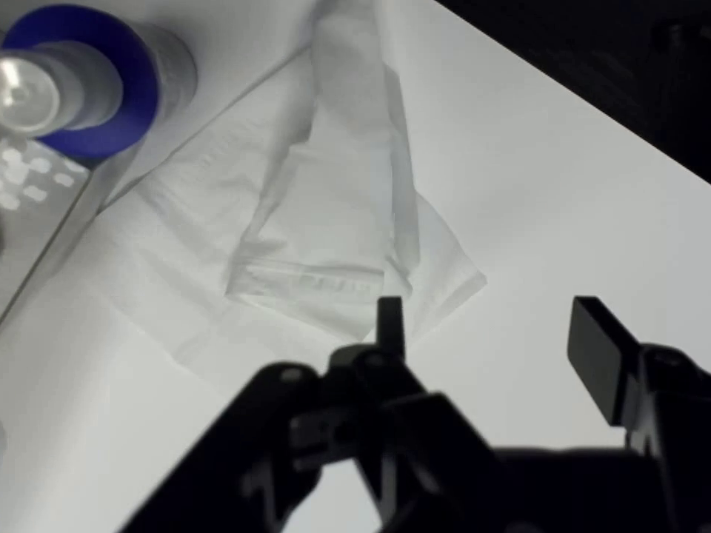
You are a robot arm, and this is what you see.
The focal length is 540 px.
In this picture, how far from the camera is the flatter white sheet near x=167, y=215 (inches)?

13.6 in.

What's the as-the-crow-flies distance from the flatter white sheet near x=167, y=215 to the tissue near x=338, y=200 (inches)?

4.2 in.

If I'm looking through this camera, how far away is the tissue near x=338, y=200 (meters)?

0.357 m.

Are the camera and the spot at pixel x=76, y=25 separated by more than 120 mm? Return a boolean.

True

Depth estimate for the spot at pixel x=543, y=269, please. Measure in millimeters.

415 mm.

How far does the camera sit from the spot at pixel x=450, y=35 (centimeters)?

34.3 cm.

